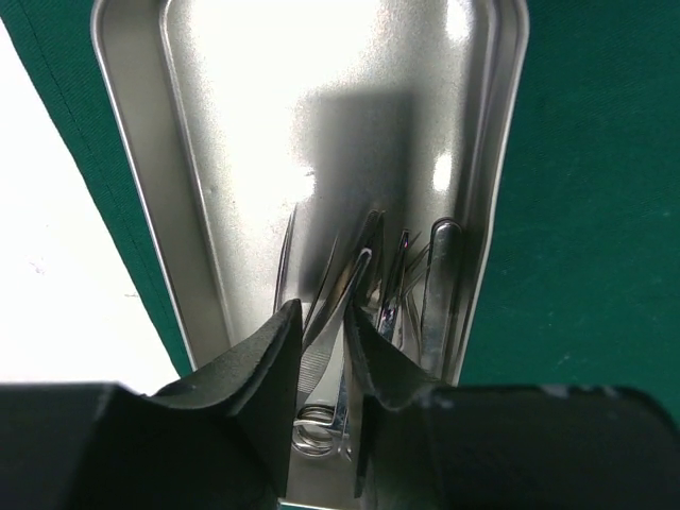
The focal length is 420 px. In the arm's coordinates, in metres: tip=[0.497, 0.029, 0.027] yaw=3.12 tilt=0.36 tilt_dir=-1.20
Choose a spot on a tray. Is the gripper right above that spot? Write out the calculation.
Tray: pixel (244, 106)
Where the gripper would land: (325, 302)
Gap right in the image: about -0.021 m
Gap up in the image: about 0.068 m
Image right, in the arm's axes = (cos(yaw), sin(yaw)) = (cos(3.12), sin(3.12)) = (-1.000, 0.022)
Image up, in the arm's axes = (-sin(yaw), cos(yaw)) = (-0.022, -1.000)
Move = gap right * image right + gap up * image up = -0.021 * (-1.000, 0.022) + 0.068 * (-0.022, -1.000) = (0.020, -0.068) m
Goal = tip + move = (0.497, 0.029) + (0.020, -0.068) = (0.517, -0.039) m
Distance to move = sqrt(0.020^2 + (-0.068)^2) = 0.071 m
Lined up (within 0.02 m)? 0.071 >= 0.02, so no
